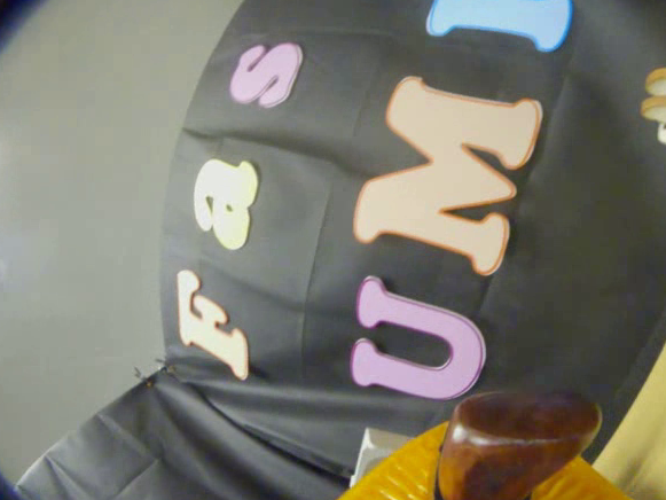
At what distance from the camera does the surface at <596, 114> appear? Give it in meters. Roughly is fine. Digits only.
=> 0.49
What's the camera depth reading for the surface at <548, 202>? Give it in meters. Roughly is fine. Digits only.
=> 0.56
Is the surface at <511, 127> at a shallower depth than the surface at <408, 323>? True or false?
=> true
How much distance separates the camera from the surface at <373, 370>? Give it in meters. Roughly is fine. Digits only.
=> 0.78
